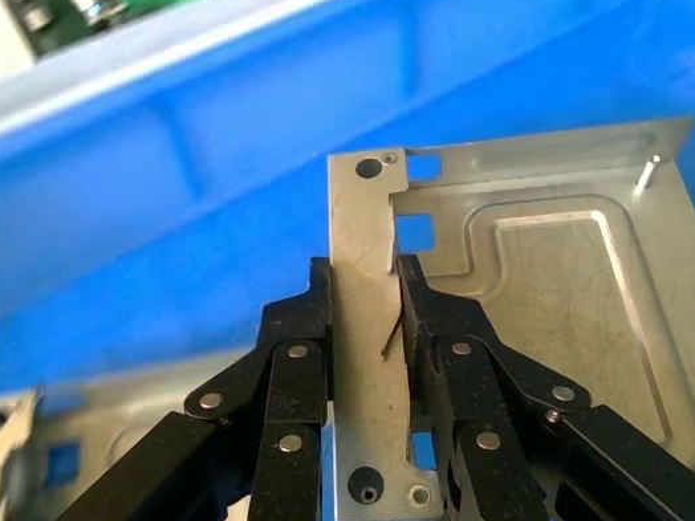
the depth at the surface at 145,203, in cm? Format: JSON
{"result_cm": 23.4}
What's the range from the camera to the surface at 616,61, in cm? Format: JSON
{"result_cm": 31.0}
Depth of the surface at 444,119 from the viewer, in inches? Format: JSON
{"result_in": 11.3}
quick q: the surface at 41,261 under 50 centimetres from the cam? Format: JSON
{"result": true}
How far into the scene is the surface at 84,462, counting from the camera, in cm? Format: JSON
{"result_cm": 18.7}
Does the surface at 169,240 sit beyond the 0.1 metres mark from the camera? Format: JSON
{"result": true}
